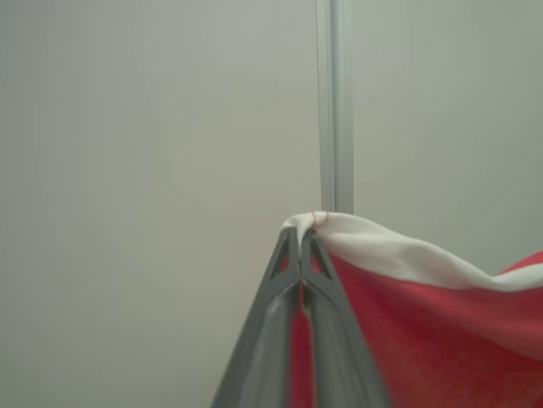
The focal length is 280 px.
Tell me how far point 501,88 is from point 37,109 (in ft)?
2.672

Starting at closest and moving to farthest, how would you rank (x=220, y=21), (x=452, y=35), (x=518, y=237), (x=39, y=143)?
(x=39, y=143) → (x=220, y=21) → (x=452, y=35) → (x=518, y=237)

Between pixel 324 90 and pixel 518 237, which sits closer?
pixel 324 90

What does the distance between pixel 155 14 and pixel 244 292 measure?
1.389 feet

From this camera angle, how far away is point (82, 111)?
38.1 centimetres

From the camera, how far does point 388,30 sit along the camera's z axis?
1.538 feet

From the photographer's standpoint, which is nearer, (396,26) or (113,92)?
(113,92)

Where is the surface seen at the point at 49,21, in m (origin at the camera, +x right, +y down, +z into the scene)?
(-0.272, -0.224, 0.367)

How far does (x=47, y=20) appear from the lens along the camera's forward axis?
0.366m

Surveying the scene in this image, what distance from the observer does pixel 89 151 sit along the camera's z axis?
38.3 centimetres

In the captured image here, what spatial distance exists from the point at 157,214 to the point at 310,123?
0.280 metres

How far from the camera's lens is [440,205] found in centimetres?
52.8

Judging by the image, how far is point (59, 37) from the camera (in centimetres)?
37.1

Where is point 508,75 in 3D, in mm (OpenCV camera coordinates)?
(518, -286, 552)

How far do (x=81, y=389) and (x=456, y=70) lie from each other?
810mm

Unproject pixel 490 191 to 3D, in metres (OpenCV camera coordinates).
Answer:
(0.490, -0.029, 0.565)

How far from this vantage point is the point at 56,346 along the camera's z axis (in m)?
0.367

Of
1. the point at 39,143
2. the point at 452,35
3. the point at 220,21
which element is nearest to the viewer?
the point at 39,143

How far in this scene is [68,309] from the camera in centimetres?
37.4

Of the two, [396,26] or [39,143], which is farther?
[396,26]

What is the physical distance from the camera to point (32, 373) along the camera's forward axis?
35.8 centimetres

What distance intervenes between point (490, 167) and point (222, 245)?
589 millimetres

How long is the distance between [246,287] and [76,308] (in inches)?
8.88
